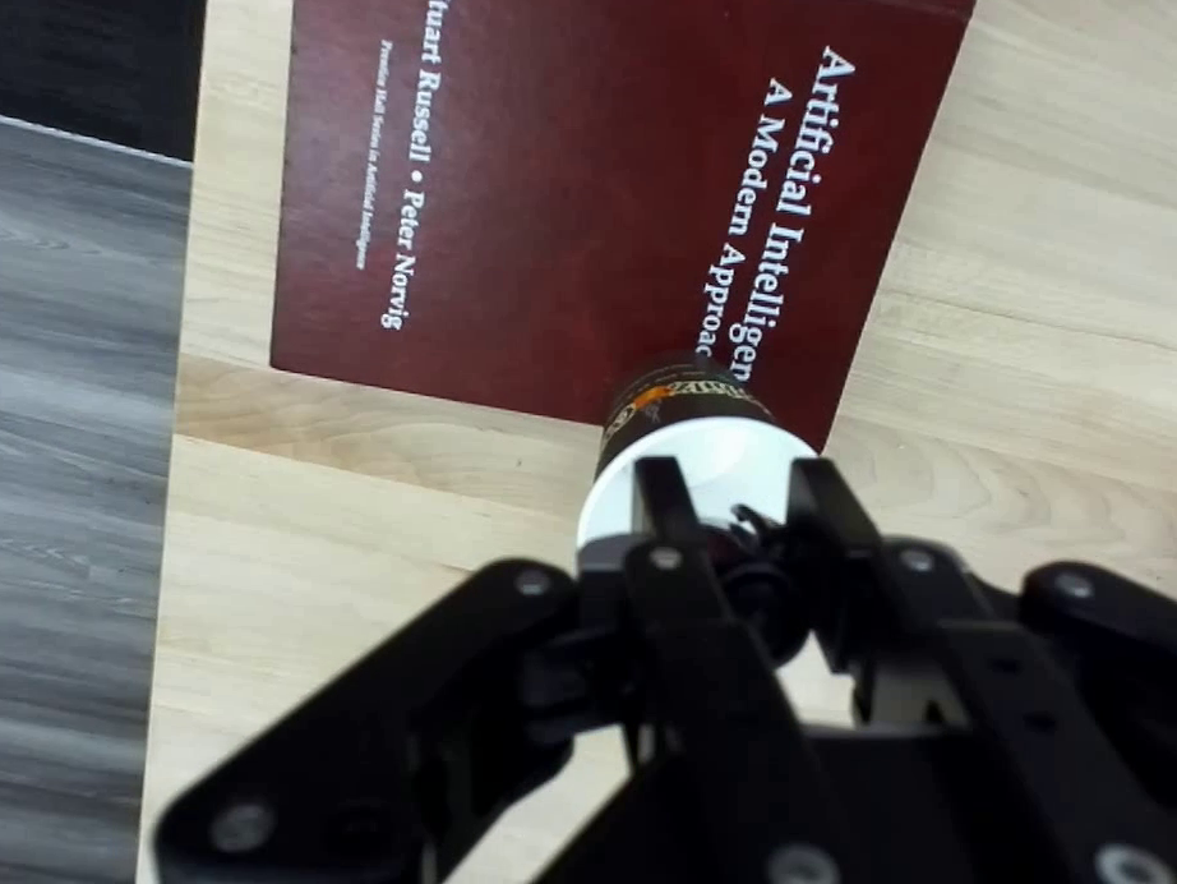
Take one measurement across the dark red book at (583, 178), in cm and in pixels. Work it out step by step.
True size ≈ 23.9 cm
Edges: (286, 146), (901, 213)
Size in the image = √((901 − 286)² + (213 − 146)²) = 619 px
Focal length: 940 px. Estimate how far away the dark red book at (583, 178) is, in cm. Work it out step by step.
Depth = focal length × true size ÷ size in the image = 940 × 23.9 ÷ 619 = 36.3 cm
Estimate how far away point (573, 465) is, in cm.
45.5
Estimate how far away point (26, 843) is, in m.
1.720
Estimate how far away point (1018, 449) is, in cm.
45.0
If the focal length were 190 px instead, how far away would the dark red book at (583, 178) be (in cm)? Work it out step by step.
Depth = focal length × true size ÷ size in the image = 190 × 23.9 ÷ 619 = 7.3 cm
